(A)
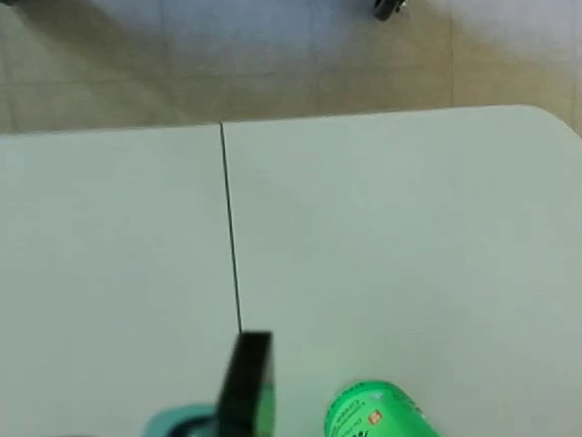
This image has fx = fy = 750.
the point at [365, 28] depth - 1.262 meters
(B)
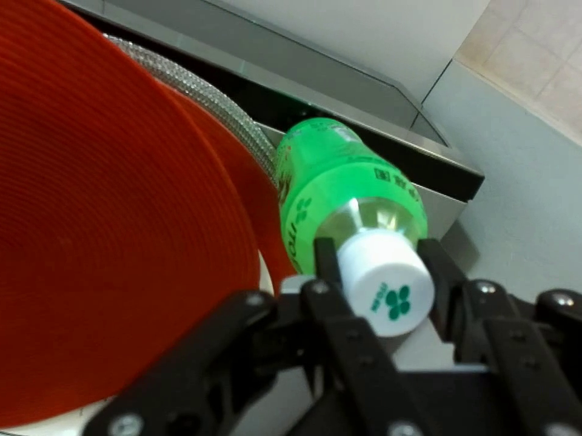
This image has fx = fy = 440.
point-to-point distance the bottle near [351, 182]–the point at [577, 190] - 0.283 meters
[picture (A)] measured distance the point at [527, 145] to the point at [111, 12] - 0.858 meters
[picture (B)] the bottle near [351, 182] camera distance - 0.185 meters
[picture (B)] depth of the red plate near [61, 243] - 0.303 meters
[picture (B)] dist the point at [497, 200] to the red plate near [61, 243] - 0.395 meters
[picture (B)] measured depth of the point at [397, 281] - 0.147 meters
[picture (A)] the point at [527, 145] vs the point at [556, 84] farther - the point at [556, 84]
